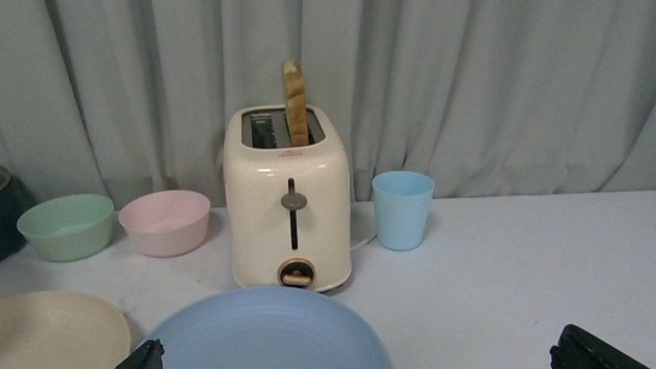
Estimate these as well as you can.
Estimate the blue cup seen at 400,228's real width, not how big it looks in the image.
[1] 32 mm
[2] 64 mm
2
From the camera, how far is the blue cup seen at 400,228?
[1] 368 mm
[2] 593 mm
2
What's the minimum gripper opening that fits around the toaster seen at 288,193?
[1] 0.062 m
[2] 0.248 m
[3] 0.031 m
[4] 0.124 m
4
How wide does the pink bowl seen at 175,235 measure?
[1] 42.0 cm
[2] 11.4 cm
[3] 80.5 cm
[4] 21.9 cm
2
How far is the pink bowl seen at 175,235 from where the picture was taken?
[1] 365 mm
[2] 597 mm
2
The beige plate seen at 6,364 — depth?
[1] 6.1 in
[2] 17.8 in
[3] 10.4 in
2
